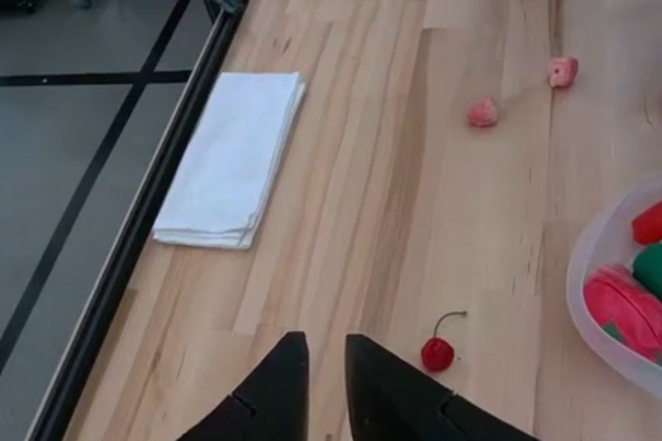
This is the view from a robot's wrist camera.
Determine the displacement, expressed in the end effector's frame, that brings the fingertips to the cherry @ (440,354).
Right by 4.5 in, down by 5.3 in, forward by 9.6 in.

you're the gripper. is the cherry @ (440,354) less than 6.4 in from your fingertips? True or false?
False.

